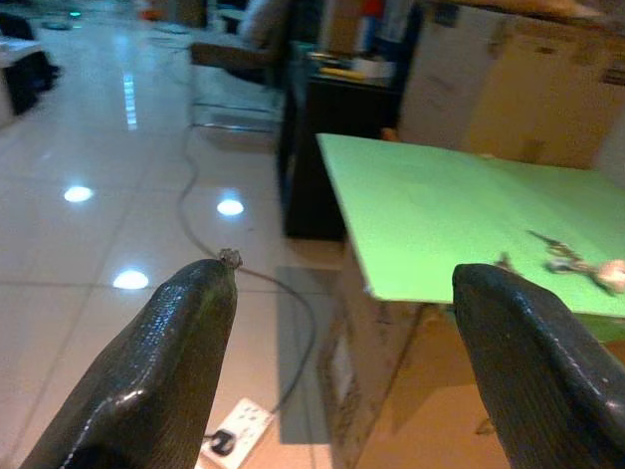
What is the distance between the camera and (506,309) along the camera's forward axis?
76mm

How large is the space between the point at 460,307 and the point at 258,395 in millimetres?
864

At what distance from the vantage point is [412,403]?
56.5 centimetres

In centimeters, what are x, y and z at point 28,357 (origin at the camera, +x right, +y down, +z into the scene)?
(-60.5, 26.3, 85.0)

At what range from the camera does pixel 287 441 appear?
0.813m

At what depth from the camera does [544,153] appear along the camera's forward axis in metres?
0.842

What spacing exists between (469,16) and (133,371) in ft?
3.045

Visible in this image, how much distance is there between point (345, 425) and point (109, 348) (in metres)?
0.761

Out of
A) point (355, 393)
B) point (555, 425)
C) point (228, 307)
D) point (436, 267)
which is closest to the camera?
point (555, 425)

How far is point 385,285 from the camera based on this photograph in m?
0.388

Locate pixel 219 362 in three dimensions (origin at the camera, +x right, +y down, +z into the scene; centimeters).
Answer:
(-2.1, 2.9, 8.9)

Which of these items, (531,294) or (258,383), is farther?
(258,383)

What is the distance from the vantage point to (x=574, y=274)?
0.467m

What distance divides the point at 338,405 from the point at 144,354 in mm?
800

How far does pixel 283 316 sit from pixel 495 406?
1021 millimetres

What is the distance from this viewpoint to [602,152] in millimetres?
849

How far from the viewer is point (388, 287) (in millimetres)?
385

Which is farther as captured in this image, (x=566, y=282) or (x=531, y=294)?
(x=566, y=282)

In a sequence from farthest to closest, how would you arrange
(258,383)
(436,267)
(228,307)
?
(258,383) → (436,267) → (228,307)

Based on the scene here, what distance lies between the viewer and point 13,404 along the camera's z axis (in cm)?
77.2

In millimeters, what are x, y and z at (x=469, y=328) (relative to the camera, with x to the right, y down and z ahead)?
(37, 22, 94)

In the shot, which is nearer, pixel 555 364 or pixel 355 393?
pixel 555 364
